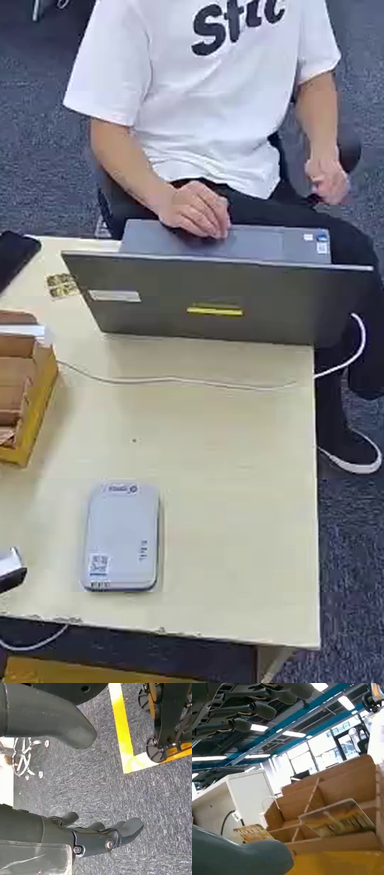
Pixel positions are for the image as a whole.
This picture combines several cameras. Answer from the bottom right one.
**Question:** How much farther away does point [242, 816] sit than point [378, 839] (cm)? No need to be exact. Answer in a sentence.
**Answer:** Point [242, 816] sits deeper in the scene than point [378, 839], by 40 centimetres.

**Question:** Point [331, 835] and point [239, 811]: which is further from the camera? Answer in a sentence.
**Answer:** Between point [331, 835] and point [239, 811], the greater distance from the camera belongs to point [239, 811].

**Question:** 8.8 centimetres — is the card at [338, 817] closer than that to the camera? (Y/N)
**Answer:** N

**Question:** Depth reading at point [323, 826] (cm)? No need to be exact. Answer in a sentence.
**Answer:** The distance between the camera and point [323, 826] comes out to 17 centimetres.

**Question:** Work out how far point [361, 844] is from the camera's viewpoint. Answer in cm. No need to be exact. Answer in a sentence.
**Answer:** The estimated depth of point [361, 844] from the camera is 16 centimetres.

**Question:** How far back from the lens is point [316, 817] (cm)? No need to be exact. Answer in a sentence.
**Answer:** Relative to the camera, point [316, 817] sits at a depth of 16 centimetres.

**Question:** Kindly provide the distance between point [242, 816] and the card at [338, 817]. Answer in cm. No need to be exact. Answer in a sentence.
**Answer:** The card at [338, 817] lies at a distance from point [242, 816] of about 44 centimetres.

